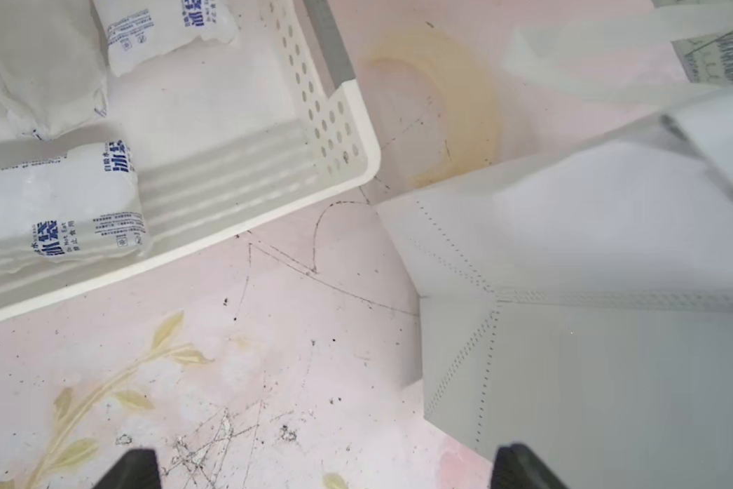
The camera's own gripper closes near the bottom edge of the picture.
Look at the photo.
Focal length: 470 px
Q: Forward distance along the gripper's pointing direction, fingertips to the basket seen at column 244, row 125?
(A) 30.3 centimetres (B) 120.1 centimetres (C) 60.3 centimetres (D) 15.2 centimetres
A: (A)
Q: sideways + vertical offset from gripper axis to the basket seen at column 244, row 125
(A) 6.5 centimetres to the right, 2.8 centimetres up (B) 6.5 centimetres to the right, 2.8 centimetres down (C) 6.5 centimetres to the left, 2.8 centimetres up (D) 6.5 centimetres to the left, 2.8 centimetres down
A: (D)
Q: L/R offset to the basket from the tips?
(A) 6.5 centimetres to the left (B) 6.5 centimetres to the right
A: (A)
